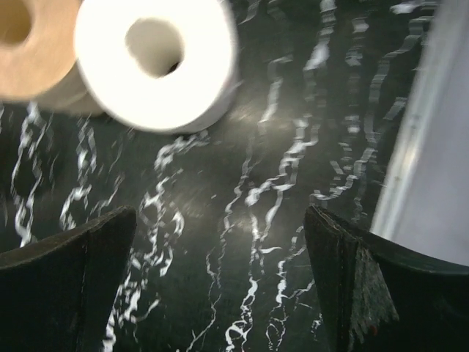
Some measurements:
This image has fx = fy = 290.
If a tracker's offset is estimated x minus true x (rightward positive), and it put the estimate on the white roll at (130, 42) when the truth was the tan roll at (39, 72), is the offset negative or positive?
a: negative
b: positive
b
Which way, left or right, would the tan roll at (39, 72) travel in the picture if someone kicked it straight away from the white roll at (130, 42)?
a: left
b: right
a
